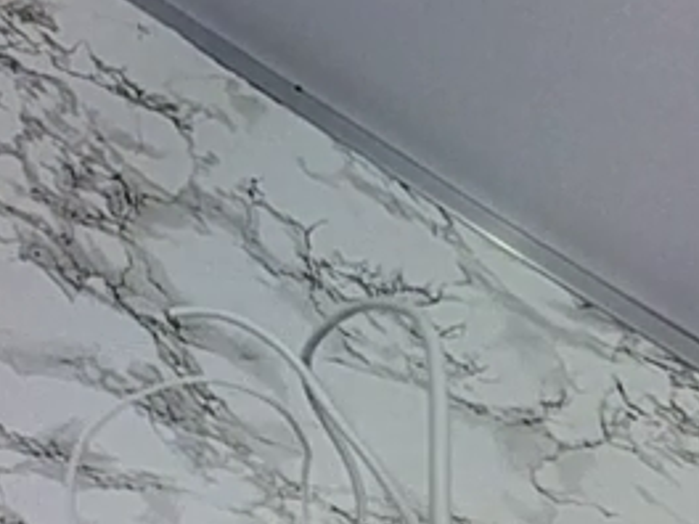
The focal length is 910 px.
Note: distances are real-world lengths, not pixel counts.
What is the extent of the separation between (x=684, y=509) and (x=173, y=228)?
0.36 m

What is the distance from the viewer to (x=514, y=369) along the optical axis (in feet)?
1.84

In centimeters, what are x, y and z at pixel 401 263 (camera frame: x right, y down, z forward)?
(3.3, 0.1, 59.3)

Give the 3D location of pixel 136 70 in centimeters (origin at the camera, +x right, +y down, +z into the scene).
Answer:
(-15.8, -13.7, 65.0)

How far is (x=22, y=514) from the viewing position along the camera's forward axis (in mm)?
447

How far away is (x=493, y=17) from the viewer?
1.788 ft

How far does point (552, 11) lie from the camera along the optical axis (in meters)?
0.52

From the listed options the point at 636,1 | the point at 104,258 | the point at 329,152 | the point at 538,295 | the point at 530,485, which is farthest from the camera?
the point at 329,152

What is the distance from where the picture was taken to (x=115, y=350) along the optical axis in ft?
1.69

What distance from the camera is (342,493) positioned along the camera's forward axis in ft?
1.61

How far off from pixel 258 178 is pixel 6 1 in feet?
0.86

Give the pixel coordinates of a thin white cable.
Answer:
[443, 456]

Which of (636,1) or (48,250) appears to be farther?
(48,250)

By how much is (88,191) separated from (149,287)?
3.24 inches

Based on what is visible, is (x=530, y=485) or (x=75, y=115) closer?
(x=530, y=485)

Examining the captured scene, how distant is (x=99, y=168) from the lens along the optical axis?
0.59 meters

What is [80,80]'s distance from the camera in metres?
0.63

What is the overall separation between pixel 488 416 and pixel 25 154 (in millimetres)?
342
